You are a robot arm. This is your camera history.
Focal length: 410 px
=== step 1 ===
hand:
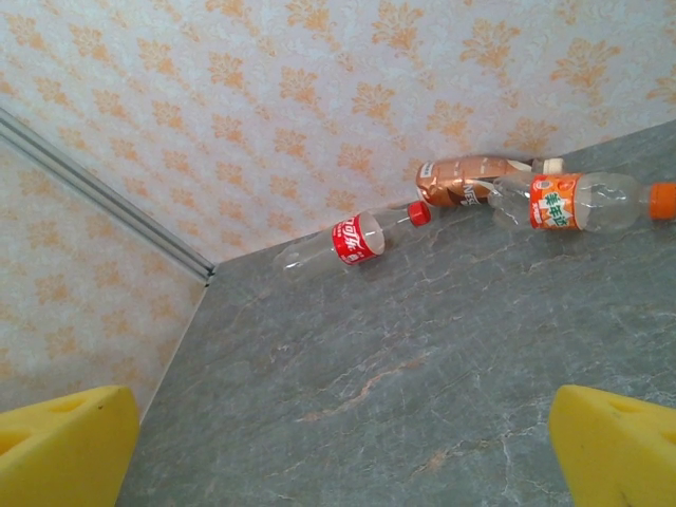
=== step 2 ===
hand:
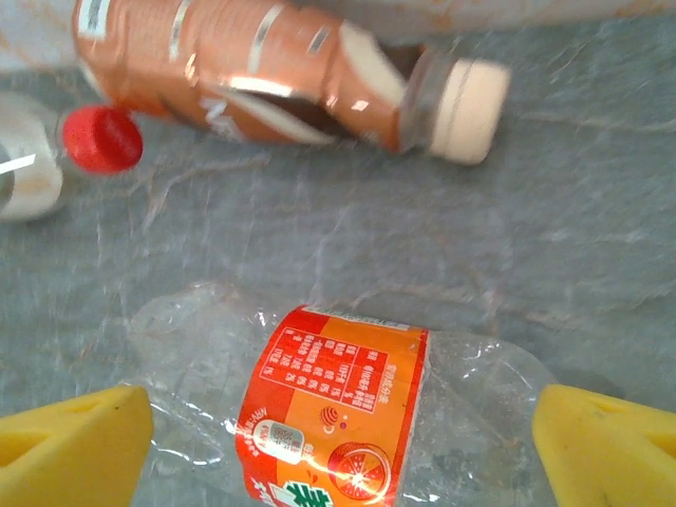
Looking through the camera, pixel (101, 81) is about 0.16 meters away.
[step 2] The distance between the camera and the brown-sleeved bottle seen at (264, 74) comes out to 0.14 meters.
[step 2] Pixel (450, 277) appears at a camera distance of 0.15 meters.
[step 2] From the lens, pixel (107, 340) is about 0.21 meters away.
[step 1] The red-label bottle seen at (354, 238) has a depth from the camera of 0.54 meters.
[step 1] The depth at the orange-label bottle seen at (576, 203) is 0.37 meters.
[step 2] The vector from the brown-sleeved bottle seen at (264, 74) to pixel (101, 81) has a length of 0.08 meters.
